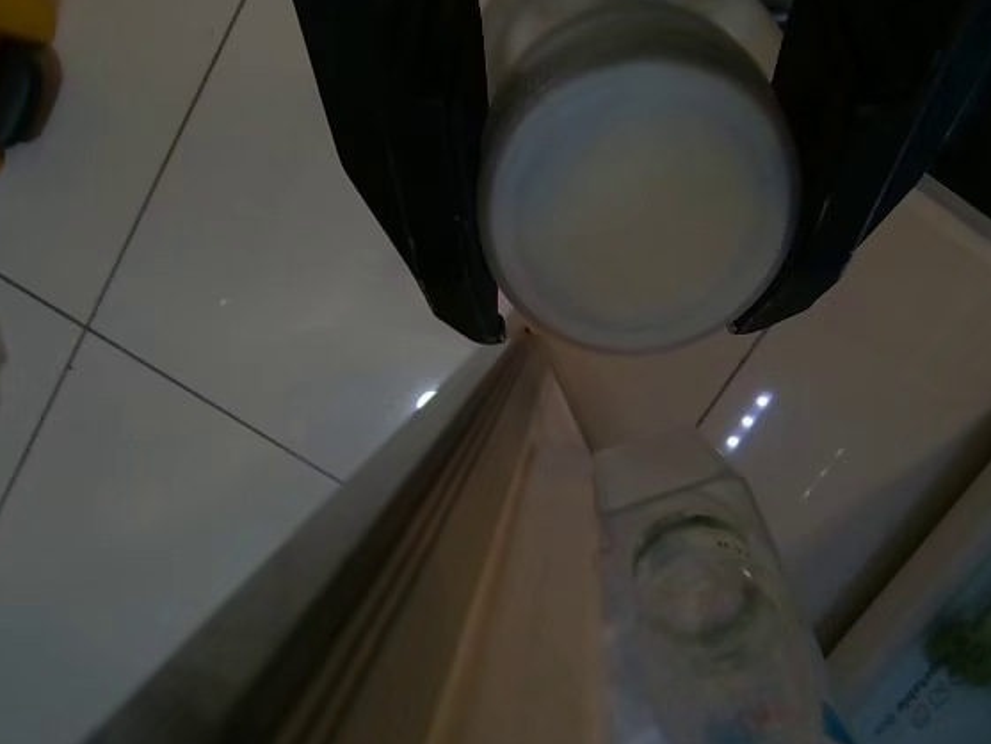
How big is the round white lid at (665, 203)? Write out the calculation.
Actual size ≈ 3.5 cm
Edge pixels: (483, 203), (794, 203)
Apparent size = 794 - 483 = 311 px
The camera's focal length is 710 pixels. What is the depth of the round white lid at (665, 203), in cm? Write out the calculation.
Depth = focal length × actual size / apparent size = 710 × 3.5 / 311 = 8.0 cm
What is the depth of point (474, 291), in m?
0.09
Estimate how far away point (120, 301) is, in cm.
78.1
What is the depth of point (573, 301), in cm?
8.8
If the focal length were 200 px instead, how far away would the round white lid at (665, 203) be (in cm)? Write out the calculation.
Depth = focal length × actual size / apparent size = 200 × 3.5 / 311 = 2.3 cm
